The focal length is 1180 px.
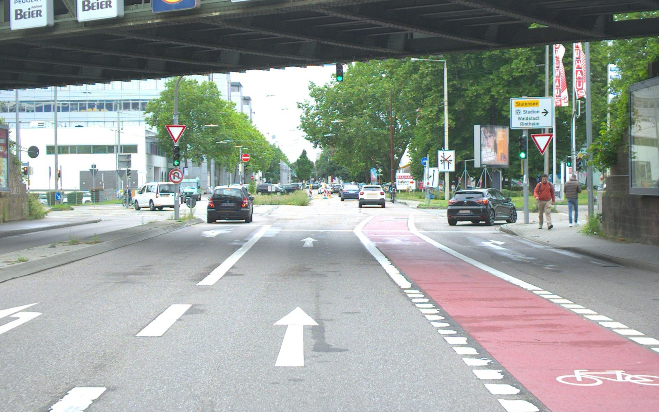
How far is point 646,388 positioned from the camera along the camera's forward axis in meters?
9.16

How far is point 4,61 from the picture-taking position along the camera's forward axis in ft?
115

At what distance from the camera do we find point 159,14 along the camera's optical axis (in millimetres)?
25598

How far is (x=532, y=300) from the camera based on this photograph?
16.1 meters

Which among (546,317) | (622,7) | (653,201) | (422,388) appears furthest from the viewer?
(653,201)

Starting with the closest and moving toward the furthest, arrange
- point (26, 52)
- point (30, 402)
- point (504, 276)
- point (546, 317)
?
point (30, 402) < point (546, 317) < point (504, 276) < point (26, 52)

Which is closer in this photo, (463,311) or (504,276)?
(463,311)

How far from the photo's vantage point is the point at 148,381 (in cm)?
923

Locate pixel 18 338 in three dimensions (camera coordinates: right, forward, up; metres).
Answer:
(-3.03, 11.53, -1.33)

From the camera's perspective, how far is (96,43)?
3059 centimetres

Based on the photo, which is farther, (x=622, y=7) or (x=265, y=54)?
(x=265, y=54)

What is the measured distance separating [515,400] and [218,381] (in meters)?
2.36

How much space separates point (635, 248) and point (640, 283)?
30.5 ft

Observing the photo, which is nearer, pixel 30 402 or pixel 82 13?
pixel 30 402

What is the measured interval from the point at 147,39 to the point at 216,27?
190cm

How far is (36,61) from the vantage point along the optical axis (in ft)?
107

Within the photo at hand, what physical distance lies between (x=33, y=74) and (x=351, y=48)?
12395 mm

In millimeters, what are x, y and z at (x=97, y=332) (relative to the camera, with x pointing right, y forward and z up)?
(-2378, 12165, -1339)

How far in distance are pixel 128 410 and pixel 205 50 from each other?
26.4 metres

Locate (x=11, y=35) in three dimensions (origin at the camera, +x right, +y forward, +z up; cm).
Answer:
(-761, 2831, 398)

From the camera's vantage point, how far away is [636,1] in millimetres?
24555

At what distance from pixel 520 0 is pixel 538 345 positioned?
13948 millimetres

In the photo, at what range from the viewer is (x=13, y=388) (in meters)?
8.85
